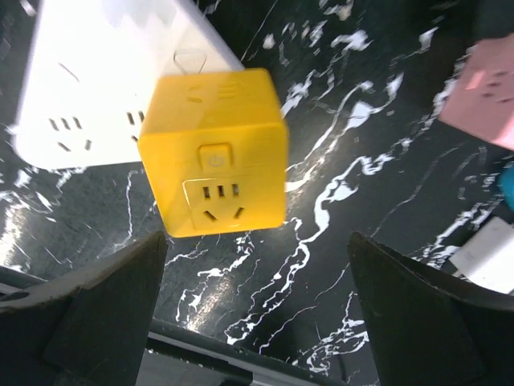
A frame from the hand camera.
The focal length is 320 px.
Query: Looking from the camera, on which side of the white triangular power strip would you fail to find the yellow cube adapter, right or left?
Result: left
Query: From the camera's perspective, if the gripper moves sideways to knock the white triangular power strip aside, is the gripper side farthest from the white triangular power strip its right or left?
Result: right
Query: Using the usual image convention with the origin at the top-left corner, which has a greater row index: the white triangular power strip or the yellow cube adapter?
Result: the yellow cube adapter
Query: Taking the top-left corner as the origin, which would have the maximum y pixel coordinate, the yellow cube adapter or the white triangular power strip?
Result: the yellow cube adapter
